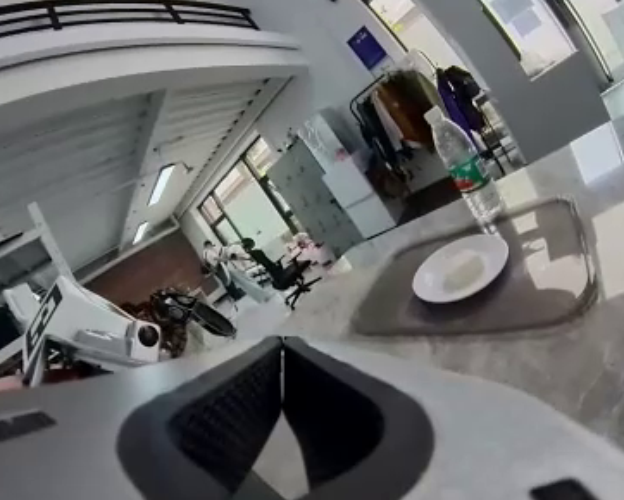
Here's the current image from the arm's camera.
Distance of the spot at 145,188 from the lens, in m? Answer in a sentence.
Answer:
I'd say 3.43 meters.
Measure how far the spot at 90,123 and the spot at 216,40 are from each other. In m, please. Tell me briefly.
Answer:
~1.47 meters
Distance of the spot at 90,123 from the lens, in m? Tell me briefly.
Answer:
Looks like 1.68 meters.
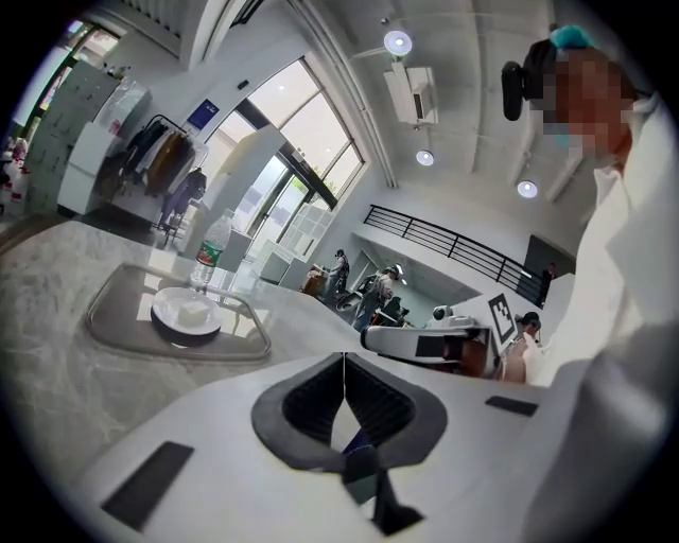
Distance of the spot at 482,272 from the lens, in m? Answer in a sentence.
Answer:
I'd say 3.57 meters.
Measure how far the spot at 394,186 and the spot at 469,216 are from each other. In m, please. Tell me briefly.
Answer:
~2.86 meters
Distance of the spot at 386,179 from the lens, in m? Tell me briefly.
Answer:
Looks like 5.39 meters.
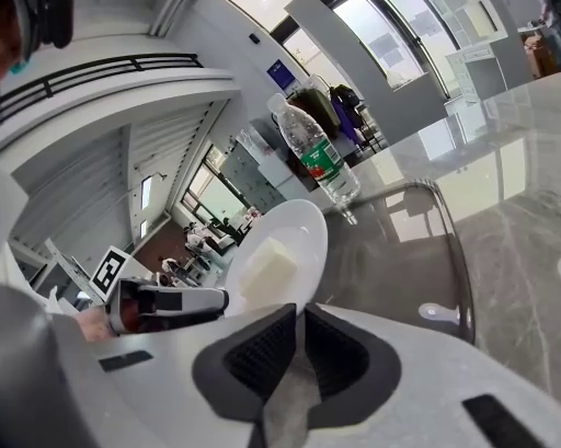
Distance of the spot at 448,279 from the lens, in m? Answer in a sentence.
Answer:
I'd say 0.09 meters.
Measure how far the spot at 434,274 and the spot at 187,290 are from each other. In m, please. Tell me briefly.
Answer:
~0.24 meters
Distance of the spot at 390,270 from the lens, in m? Tell me briefly.
Answer:
Looks like 0.14 meters.
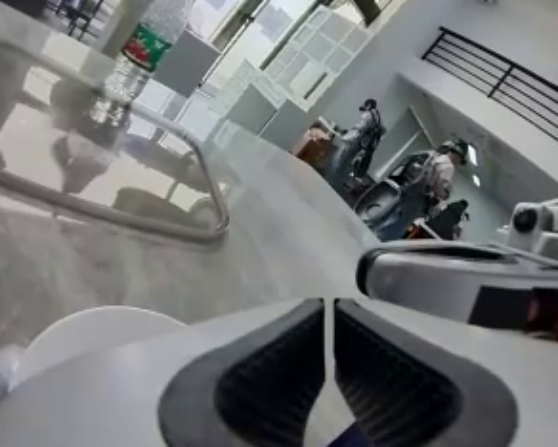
Distance of the spot at 128,71 from the lens, in m? Answer in a sentence.
Answer:
I'd say 0.39 meters.
Measure how far the spot at 128,71 and the spot at 352,96 are from each other. In m, please. Tell me briefly.
Answer:
~4.67 meters
Distance of the spot at 85,41 from the lens, in m? Tell me briefly.
Answer:
Looks like 2.14 meters.
